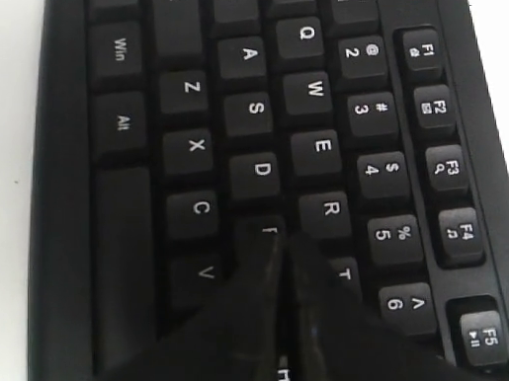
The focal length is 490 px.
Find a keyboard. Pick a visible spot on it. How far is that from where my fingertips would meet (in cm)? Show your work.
Where the fingertips would meet: at (285, 293), depth ≈ 12.0 cm
Keyboard: at (70, 236), depth ≈ 14.3 cm
Forward = object depth - fingertip depth = 14.3 - 12.0 = 2.3 cm
Right of the fingertips ≈ -6.2 cm
Down from the fingertips ≈ -1.1 cm
Distance = sqrt(forward^2 + right^2 + down^2) = sqrt(2.3^2 + (-6.2)^2 + (-1.1)^2) = 6.7 cm
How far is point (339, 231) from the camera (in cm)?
14.0
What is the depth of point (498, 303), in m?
0.139
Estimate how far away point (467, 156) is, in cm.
14.9
